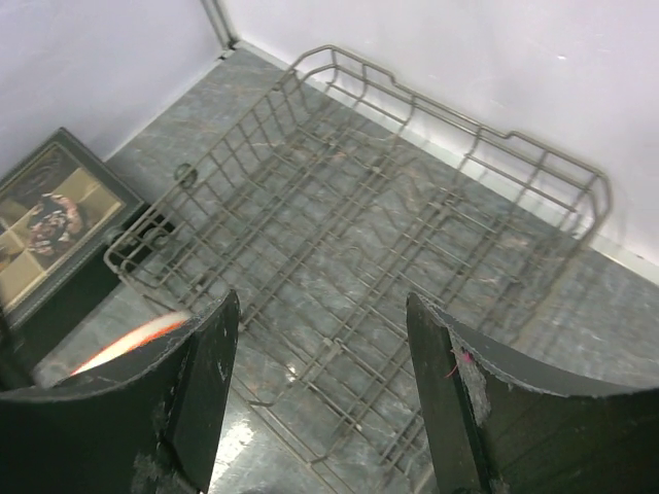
Question: What distance is the dish rack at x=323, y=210 from the robot's fingertips? Round it. Don't use digits.
Answer: Forty-four centimetres

